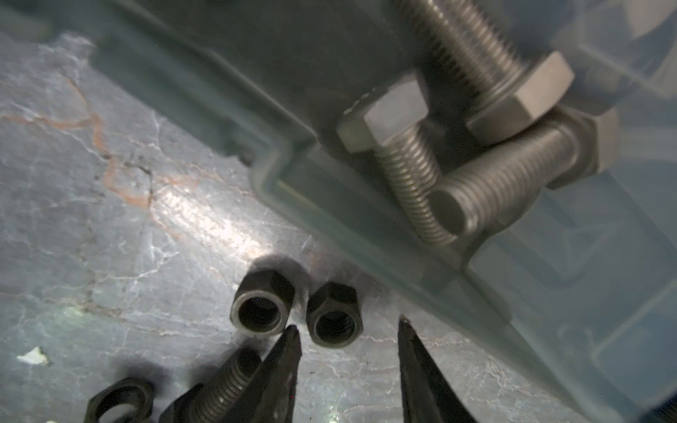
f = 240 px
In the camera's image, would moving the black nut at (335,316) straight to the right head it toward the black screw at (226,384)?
no

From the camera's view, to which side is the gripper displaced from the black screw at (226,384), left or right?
right

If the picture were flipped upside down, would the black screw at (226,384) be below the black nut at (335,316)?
no

